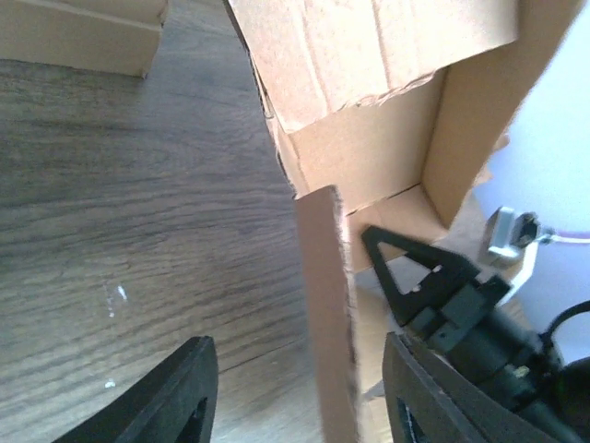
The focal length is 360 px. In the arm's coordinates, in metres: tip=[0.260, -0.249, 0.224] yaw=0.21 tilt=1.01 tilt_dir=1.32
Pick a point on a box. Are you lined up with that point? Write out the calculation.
Box: at (343, 96)
Spot straight below the gripper: (126, 377)
Offset right in the image ≈ 0.010 m
Offset up in the image ≈ 0.084 m
Image right, in the arm's axes = (cos(yaw), sin(yaw)) = (cos(0.21), sin(0.21)) = (0.978, 0.208)
Image up, in the arm's axes = (-sin(yaw), cos(yaw)) = (-0.208, 0.978)
Move = offset right * image right + offset up * image up = 0.010 * (0.978, 0.208) + 0.084 * (-0.208, 0.978) = (-0.008, 0.084) m
Target = tip + move = (0.260, -0.249) + (-0.008, 0.084) = (0.252, -0.165) m
Distance to move = sqrt((-0.008)^2 + 0.084^2) = 0.084 m
Lined up (within 0.02 m)? 0.084 >= 0.02, so no
